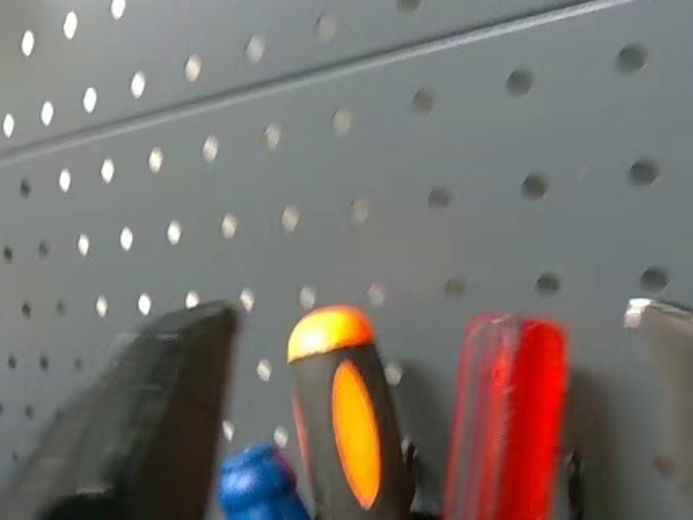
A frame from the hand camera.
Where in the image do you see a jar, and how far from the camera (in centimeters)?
I can't answer that: there isn't a jar in the photo.
red screwdriver visible?
yes
